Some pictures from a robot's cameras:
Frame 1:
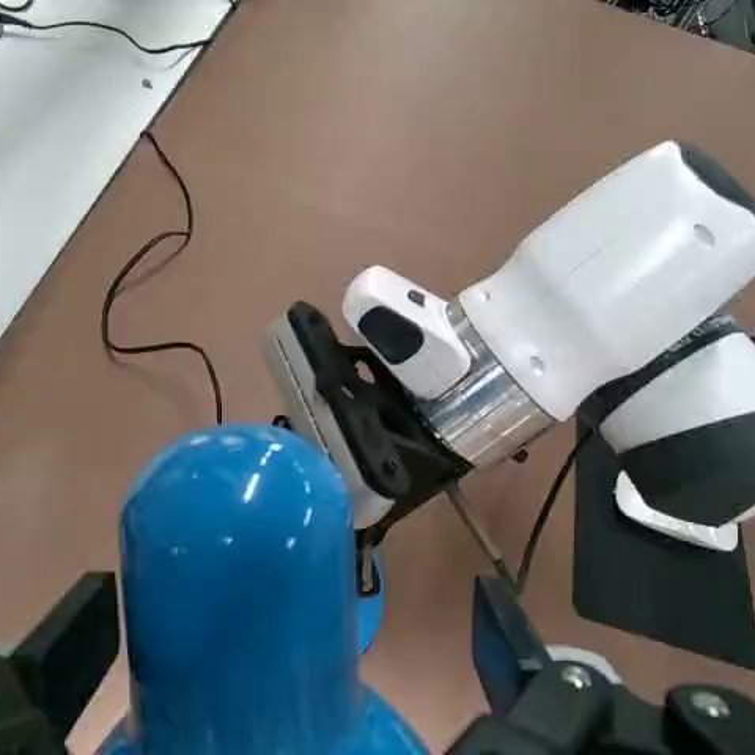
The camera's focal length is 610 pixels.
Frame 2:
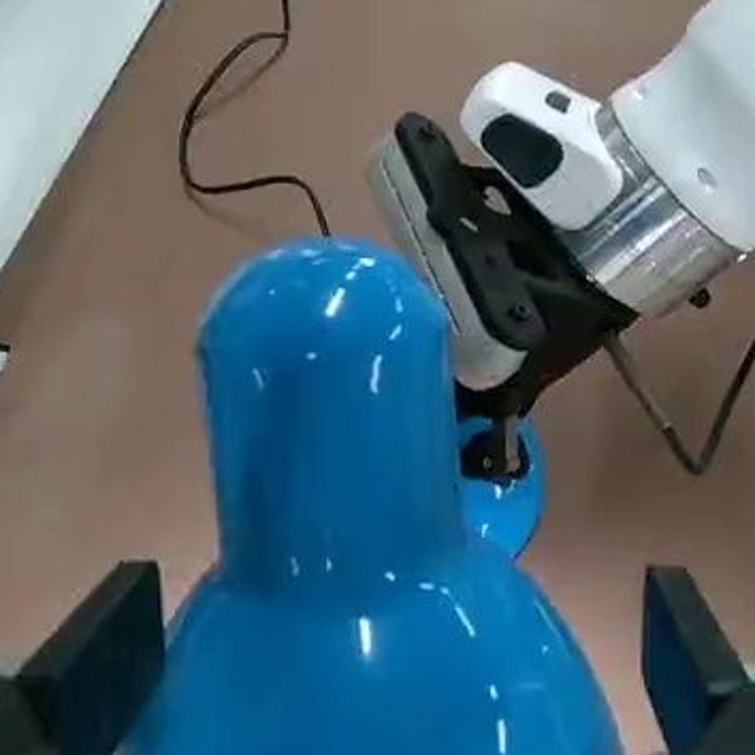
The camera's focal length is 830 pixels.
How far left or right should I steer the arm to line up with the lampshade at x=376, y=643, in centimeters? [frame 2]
0.5 cm left or so.

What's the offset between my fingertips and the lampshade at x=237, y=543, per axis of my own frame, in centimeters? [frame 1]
Estimate: 0.9 cm left, 2.6 cm up and 3.7 cm back.

